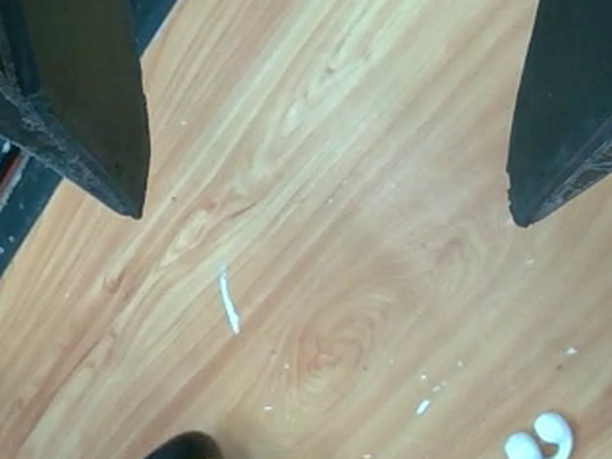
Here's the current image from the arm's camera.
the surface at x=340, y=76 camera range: 367 mm.
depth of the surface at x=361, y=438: 382 mm.
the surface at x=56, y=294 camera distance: 453 mm.
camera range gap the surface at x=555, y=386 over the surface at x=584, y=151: 232 mm.
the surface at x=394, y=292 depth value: 367 mm.
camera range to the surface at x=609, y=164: 115 mm.
